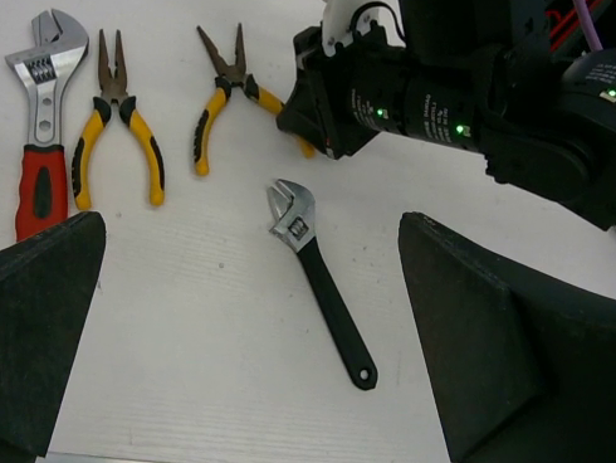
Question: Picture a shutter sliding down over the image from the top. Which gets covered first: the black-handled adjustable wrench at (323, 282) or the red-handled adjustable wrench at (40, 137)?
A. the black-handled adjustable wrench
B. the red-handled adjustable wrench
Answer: B

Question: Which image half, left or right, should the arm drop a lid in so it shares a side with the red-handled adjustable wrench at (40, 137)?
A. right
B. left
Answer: B

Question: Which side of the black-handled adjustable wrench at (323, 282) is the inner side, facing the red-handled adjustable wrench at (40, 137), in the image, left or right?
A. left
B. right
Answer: A

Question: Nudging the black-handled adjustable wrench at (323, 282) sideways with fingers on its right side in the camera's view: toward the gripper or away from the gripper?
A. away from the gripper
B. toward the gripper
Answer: B

